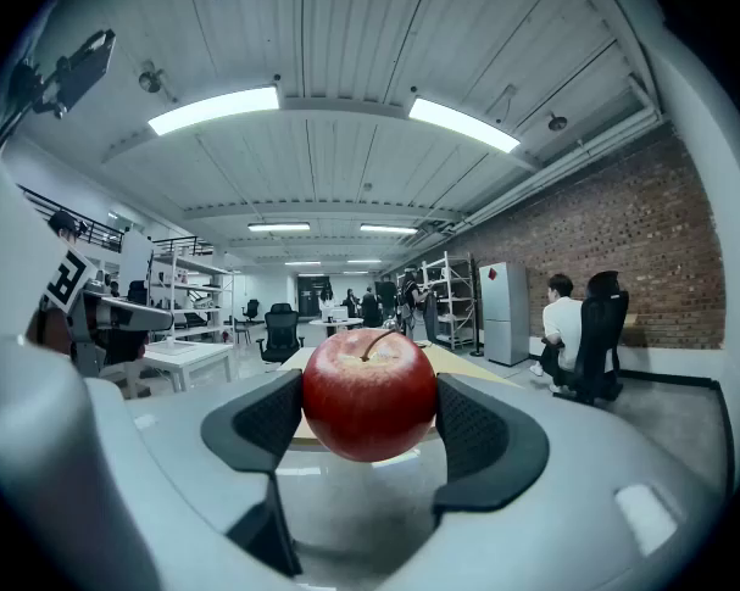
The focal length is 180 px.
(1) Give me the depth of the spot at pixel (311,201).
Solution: 2.877 metres.
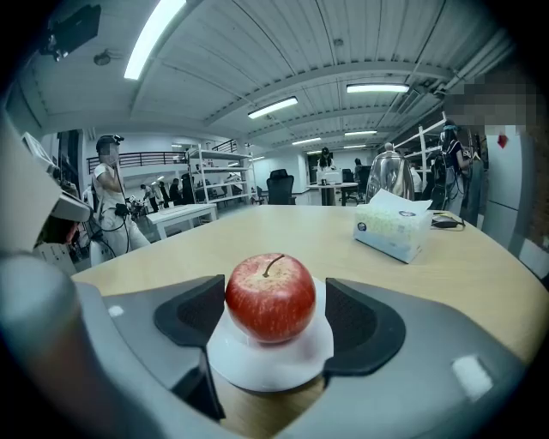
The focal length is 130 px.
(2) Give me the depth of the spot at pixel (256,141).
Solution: 4.636 metres.
